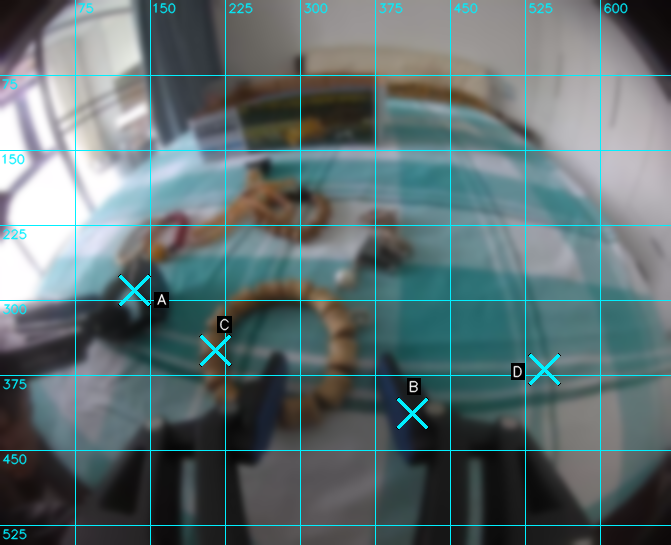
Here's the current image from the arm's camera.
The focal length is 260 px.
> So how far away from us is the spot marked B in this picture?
The spot marked B sits 7.0 cm from the camera.
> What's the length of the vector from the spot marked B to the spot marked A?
Measured point to point, the spot marked B and the spot marked A are 16.9 cm apart.
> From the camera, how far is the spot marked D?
The spot marked D lies at roughly 10.8 cm from the camera.
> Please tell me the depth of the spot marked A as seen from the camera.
The range from the camera to the spot marked A is 13.2 cm.
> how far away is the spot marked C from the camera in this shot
From the lens, the spot marked C is about 12.9 cm away.
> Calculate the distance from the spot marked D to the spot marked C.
Measured in 3D, the distance from the spot marked D to the spot marked C is 19.1 cm.
